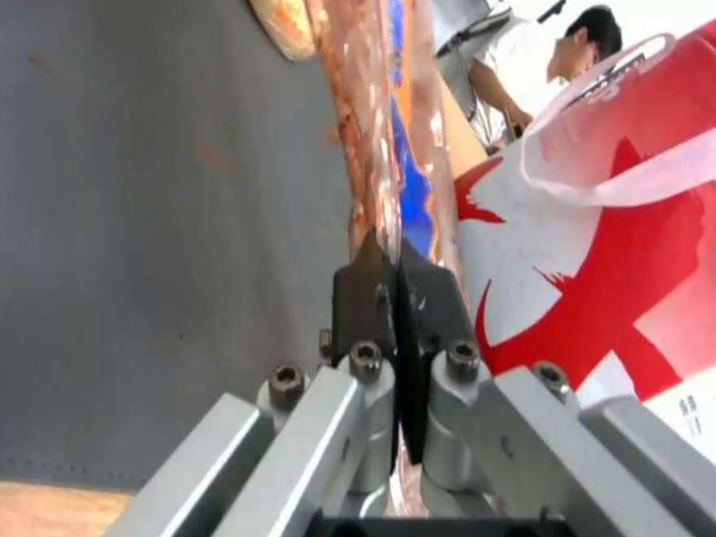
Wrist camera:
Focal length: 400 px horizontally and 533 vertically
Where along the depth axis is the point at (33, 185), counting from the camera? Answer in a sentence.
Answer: Along the camera's viewing axis, the point at (33, 185) is 13.1 cm out.
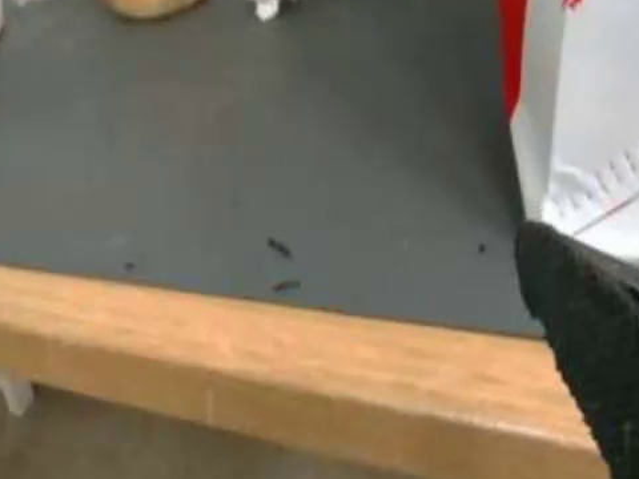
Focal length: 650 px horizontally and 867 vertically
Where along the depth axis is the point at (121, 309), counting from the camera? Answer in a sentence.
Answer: Along the camera's viewing axis, the point at (121, 309) is 24.5 cm out.
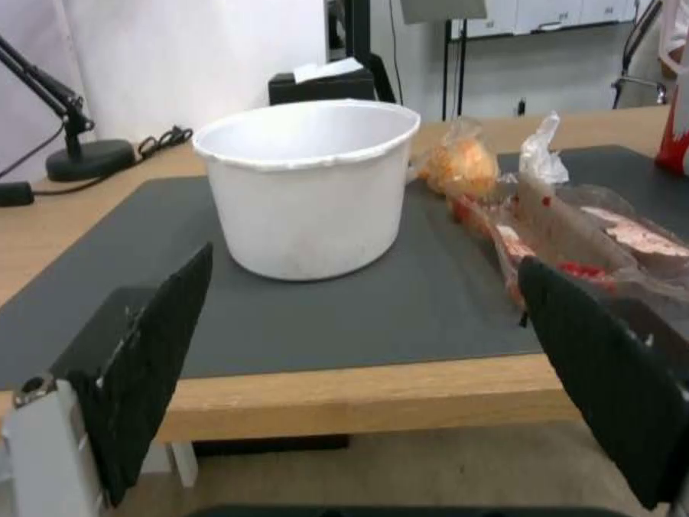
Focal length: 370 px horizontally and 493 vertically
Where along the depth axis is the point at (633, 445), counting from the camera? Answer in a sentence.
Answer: Along the camera's viewing axis, the point at (633, 445) is 7.9 cm out.
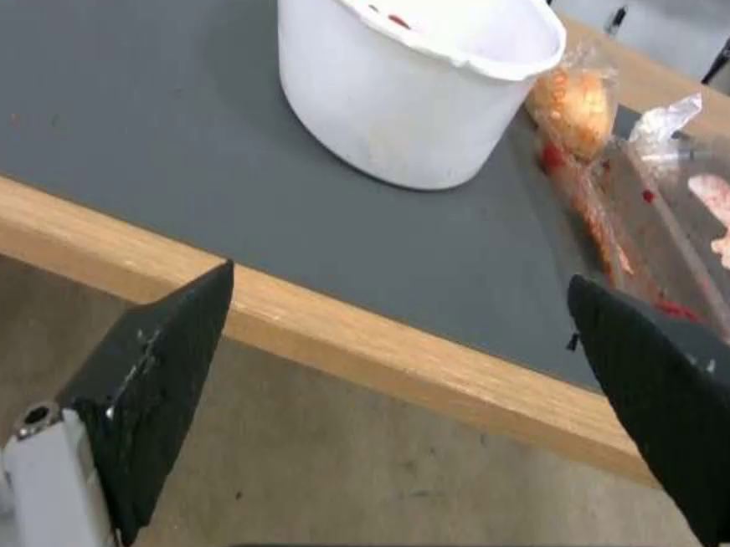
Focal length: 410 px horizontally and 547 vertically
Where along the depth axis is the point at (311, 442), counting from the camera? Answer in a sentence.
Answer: Along the camera's viewing axis, the point at (311, 442) is 93.1 cm out.
